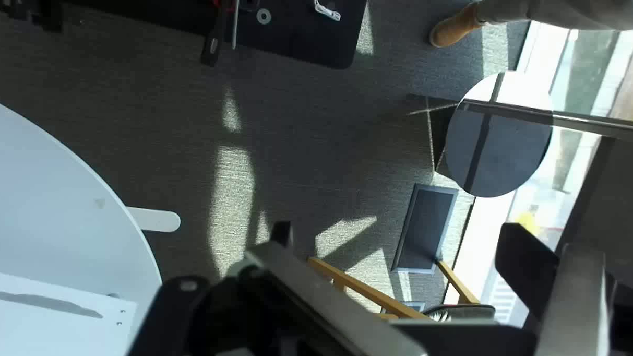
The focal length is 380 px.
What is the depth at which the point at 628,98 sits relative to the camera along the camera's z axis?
2035mm

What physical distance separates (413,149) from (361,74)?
1.480ft

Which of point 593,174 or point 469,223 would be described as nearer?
point 593,174

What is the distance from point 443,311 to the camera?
1635 millimetres

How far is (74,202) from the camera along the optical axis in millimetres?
661

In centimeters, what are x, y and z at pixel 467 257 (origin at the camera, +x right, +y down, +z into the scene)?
(89.4, 47.2, 224.8)

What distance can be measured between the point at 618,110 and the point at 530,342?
100.35 inches

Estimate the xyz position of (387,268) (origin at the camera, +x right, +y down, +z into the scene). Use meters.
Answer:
(0.360, 0.457, 1.930)

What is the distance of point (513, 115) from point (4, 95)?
5.872 feet

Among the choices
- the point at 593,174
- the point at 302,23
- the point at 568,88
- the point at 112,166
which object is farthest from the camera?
the point at 568,88

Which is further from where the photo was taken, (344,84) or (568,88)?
(568,88)

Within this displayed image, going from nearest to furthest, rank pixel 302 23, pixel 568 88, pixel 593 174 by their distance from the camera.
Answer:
pixel 302 23 < pixel 593 174 < pixel 568 88

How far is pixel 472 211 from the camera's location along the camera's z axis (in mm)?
2149

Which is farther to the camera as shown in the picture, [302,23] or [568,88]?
[568,88]

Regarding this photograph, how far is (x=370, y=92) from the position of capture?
5.362 ft

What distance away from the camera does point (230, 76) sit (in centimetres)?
142.1

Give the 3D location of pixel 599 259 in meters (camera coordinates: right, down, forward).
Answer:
(0.090, 0.026, 0.120)

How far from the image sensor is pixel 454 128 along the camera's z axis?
157.0cm

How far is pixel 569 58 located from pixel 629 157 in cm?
66.2

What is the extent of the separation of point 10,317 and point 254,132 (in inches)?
42.09

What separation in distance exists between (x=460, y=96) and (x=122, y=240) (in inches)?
61.38

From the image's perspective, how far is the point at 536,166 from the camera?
172.4 centimetres

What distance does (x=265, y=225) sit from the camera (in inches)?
65.02
